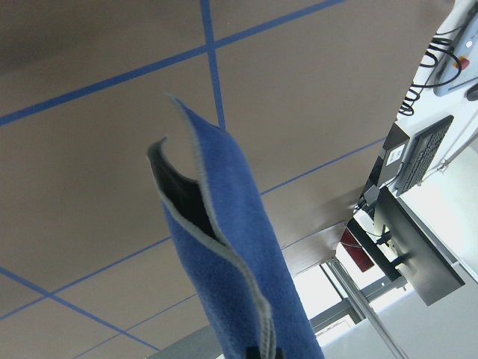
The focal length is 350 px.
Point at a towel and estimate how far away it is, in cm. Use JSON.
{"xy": [228, 248], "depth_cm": 18.6}
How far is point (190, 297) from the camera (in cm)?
104.9
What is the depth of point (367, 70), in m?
0.590
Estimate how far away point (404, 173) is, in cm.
138.2
